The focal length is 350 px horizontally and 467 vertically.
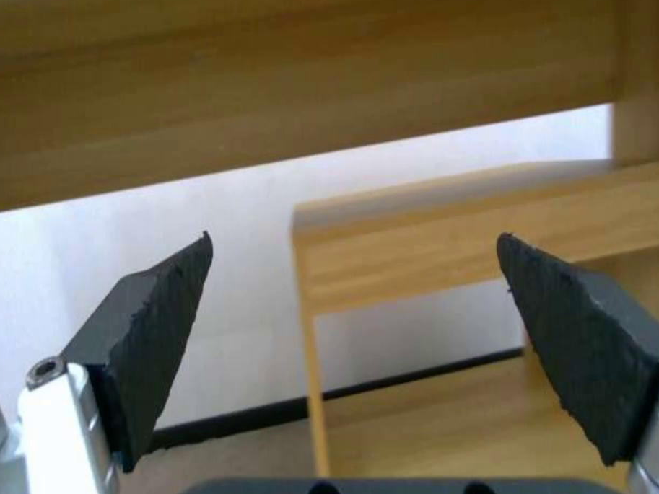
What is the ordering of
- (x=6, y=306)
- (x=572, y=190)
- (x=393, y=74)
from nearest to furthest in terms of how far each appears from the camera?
(x=572, y=190) < (x=393, y=74) < (x=6, y=306)

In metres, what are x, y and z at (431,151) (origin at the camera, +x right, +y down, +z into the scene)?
(0.279, -0.195, 0.960)

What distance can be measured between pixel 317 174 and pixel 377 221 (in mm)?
520

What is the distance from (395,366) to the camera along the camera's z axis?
3.438ft

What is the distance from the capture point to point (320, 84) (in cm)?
62.8

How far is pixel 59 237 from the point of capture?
0.94 m

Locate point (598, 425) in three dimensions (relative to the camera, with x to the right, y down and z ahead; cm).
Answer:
(6.4, 3.2, 8.3)

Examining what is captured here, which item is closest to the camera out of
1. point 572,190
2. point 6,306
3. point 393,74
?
point 572,190

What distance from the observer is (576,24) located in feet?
2.08

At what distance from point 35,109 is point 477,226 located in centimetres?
73.9

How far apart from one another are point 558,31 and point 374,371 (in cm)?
75.8

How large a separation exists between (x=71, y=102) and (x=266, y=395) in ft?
2.36

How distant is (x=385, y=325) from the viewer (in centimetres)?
102.8

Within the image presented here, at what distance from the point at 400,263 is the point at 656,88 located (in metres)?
0.59

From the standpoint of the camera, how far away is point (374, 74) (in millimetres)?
631

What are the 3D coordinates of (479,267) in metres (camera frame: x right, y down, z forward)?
(0.201, 0.020, 0.471)

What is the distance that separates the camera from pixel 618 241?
0.47 metres

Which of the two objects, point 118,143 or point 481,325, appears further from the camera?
point 481,325

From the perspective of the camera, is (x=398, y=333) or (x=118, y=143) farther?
(x=398, y=333)

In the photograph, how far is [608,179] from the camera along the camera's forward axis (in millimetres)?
465

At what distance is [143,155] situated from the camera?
0.63 metres

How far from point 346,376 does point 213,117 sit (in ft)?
2.21
